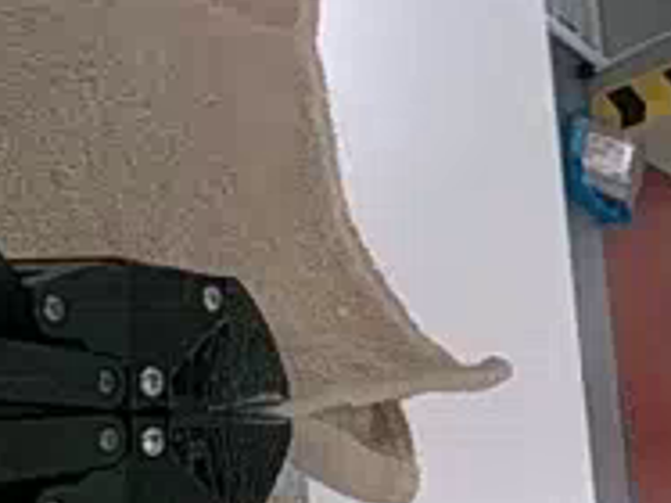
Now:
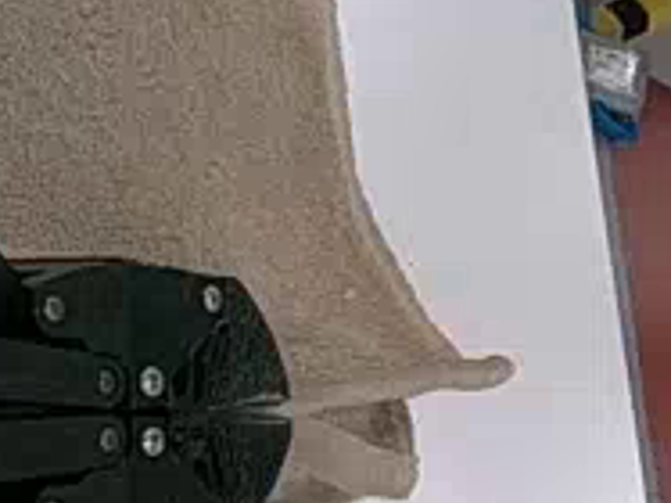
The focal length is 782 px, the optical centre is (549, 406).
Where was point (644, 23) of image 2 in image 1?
[640, 113]
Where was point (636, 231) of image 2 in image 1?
[627, 312]
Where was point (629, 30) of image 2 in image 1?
[627, 119]
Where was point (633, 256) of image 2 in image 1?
[622, 337]
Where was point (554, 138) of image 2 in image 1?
[532, 268]
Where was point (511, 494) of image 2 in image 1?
out of view
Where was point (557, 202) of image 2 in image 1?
[532, 335]
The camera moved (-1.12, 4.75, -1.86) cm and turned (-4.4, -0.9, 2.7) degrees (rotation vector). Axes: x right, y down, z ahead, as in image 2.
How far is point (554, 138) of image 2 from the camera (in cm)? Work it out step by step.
In image 1: (532, 268)
Lens distortion: small
Corrected for the turn = (532, 268) rotated by (4.4, 0.9, -2.7) degrees = (536, 206)
Shift in y = 206 - 138 = 68 px
Pixels from centre = 206 - 406 = -200 px
Depth = (focal length × move down - pixels from centre × move ahead) / shift = (782 × 4.75 - (-200) × (-1.86)) / 68 = (3714.5 - 372) / 68 = 3342.5 / 68 = 49.2 cm
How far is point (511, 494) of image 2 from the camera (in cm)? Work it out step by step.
In image 1: out of view, so can't triangulate
Estimated depth ≈ 41.1 cm
